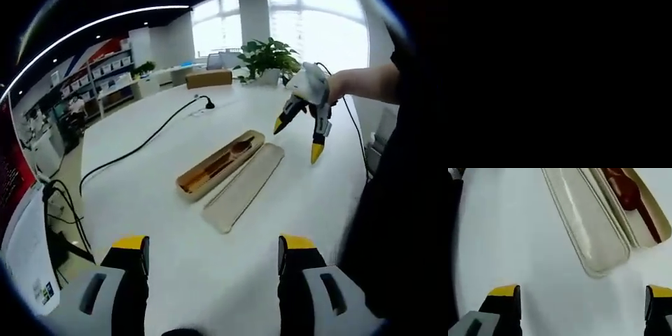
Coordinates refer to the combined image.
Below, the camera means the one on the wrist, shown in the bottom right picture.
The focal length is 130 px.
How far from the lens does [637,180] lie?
0.134 metres

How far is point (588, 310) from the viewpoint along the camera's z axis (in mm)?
133

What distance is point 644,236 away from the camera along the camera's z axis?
0.439ft

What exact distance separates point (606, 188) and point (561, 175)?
0.242 feet

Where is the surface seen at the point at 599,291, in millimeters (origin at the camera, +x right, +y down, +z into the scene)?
(41, 44, 135)

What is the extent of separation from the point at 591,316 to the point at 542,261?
0.084 m

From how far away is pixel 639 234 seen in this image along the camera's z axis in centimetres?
13.6

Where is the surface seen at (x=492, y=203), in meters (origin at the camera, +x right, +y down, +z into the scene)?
(-0.117, -0.075, 0.190)

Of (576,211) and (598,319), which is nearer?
(598,319)

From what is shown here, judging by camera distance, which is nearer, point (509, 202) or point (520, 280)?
point (520, 280)

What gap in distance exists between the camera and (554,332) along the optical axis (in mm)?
134

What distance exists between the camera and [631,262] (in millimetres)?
133

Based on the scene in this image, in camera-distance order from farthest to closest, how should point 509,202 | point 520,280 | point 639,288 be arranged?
point 509,202 > point 520,280 > point 639,288

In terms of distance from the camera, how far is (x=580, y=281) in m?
0.141

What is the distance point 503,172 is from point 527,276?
199mm

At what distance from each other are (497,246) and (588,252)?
0.400 feet

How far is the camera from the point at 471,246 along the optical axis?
0.180 meters
